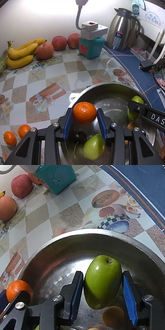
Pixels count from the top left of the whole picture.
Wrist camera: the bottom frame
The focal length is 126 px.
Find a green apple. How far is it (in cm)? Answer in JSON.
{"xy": [103, 281], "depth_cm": 10.3}
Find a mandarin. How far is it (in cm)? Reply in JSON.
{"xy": [19, 291], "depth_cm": 12.7}
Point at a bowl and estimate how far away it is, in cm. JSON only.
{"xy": [97, 233], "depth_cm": 15.6}
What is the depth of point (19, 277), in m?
0.164
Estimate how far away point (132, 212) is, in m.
0.193
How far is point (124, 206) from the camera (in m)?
0.201
